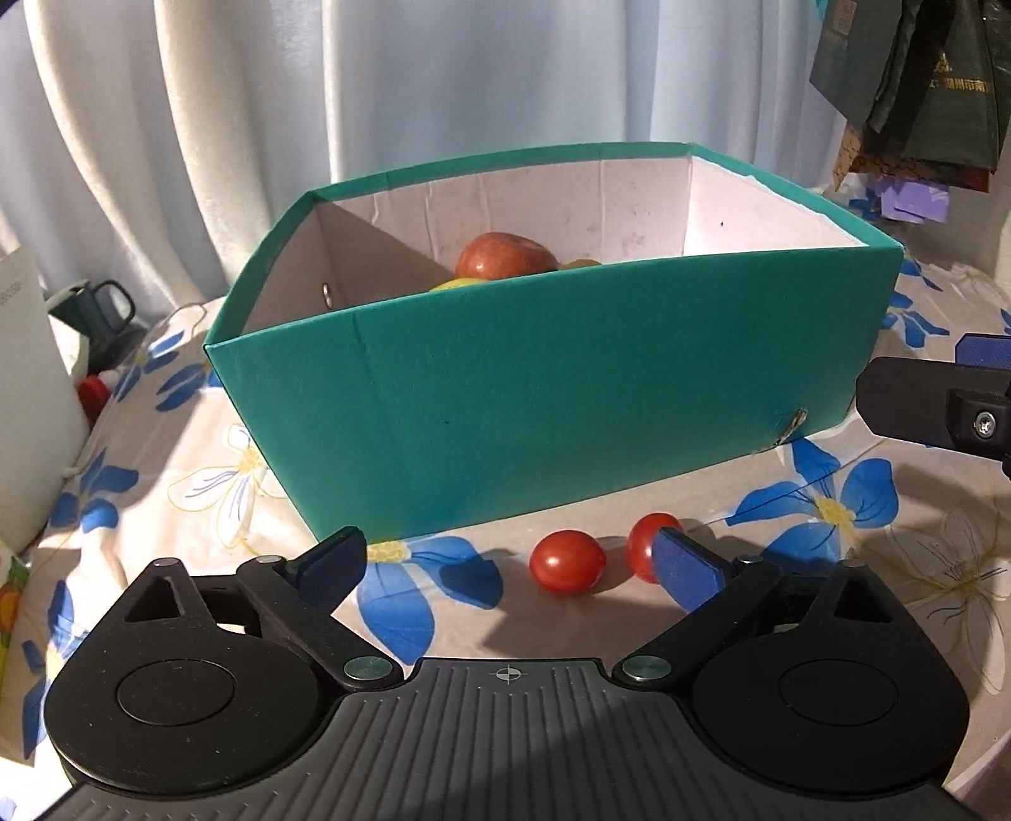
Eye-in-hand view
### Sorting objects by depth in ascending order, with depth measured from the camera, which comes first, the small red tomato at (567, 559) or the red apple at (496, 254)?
The small red tomato

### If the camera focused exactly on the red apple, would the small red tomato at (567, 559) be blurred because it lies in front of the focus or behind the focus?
In front of the focus

